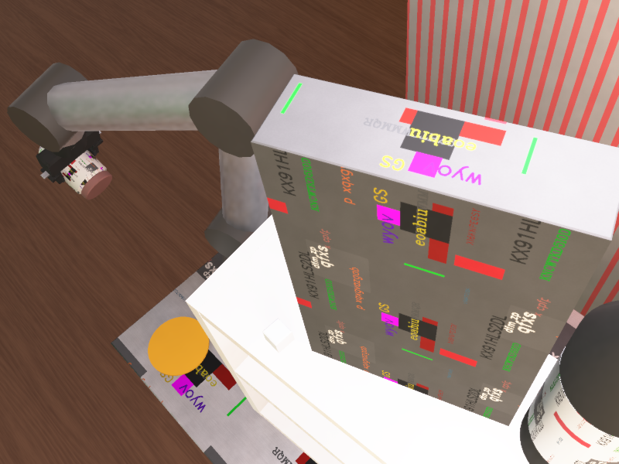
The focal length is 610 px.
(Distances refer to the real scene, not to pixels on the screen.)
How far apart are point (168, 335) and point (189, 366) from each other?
70 mm

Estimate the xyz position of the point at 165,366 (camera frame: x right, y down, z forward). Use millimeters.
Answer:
(-231, 216, 976)

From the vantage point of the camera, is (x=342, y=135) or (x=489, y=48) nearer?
(x=342, y=135)

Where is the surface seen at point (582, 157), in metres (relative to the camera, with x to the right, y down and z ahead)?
(0.135, -0.037, 0.299)

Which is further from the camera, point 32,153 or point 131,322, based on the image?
point 32,153

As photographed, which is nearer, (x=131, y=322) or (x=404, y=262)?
(x=404, y=262)

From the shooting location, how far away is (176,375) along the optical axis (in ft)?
3.173

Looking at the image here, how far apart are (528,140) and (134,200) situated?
2013 mm

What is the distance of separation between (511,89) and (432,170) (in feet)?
2.674

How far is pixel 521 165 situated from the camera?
11.85 inches

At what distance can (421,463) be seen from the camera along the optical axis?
511 mm

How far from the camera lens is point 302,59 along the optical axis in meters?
2.492

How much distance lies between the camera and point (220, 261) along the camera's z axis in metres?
1.079

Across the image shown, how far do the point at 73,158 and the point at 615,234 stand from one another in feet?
3.186

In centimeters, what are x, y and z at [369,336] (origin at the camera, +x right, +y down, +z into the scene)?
(4.8, 8.4, 48.6)

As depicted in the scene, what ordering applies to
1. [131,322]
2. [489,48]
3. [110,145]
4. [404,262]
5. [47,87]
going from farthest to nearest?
[110,145]
[131,322]
[489,48]
[47,87]
[404,262]

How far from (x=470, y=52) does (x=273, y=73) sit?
524 mm

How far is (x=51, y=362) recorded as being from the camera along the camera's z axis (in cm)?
186.1

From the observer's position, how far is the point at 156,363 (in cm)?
98.0

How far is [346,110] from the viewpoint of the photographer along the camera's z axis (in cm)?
33.5

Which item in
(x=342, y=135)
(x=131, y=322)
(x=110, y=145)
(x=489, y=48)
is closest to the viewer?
(x=342, y=135)

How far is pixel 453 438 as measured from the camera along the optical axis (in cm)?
51.9

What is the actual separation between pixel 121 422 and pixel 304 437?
3.399 ft
